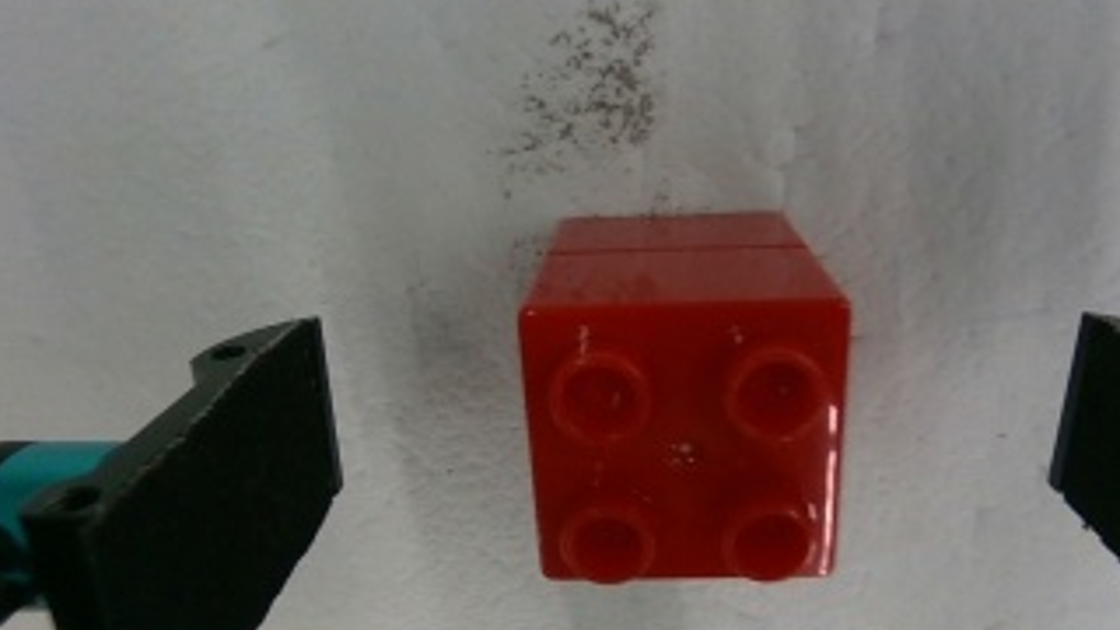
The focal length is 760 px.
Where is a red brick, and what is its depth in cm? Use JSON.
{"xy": [684, 400], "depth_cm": 7.1}
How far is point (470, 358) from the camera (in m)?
0.118
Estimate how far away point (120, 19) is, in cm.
10.2
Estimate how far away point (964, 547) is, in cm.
12.7
